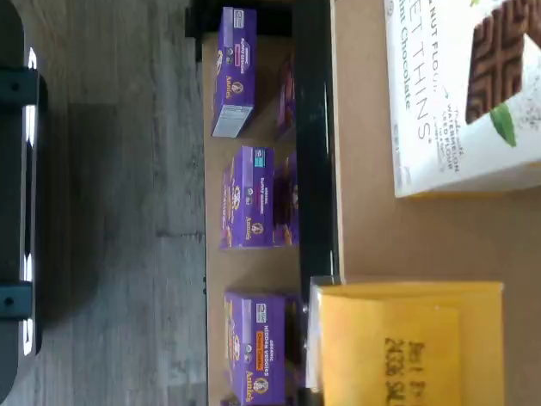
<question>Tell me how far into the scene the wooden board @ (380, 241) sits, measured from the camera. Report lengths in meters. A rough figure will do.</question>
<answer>~0.26 m</answer>
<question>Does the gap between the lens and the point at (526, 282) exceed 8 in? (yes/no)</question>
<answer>Yes</answer>
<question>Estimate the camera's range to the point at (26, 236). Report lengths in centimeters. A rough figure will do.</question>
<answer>~62 cm</answer>
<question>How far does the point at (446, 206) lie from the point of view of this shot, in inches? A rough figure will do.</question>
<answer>~11 in</answer>
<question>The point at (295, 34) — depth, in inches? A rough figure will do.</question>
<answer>~13 in</answer>
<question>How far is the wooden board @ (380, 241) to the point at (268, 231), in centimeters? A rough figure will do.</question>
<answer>~45 cm</answer>
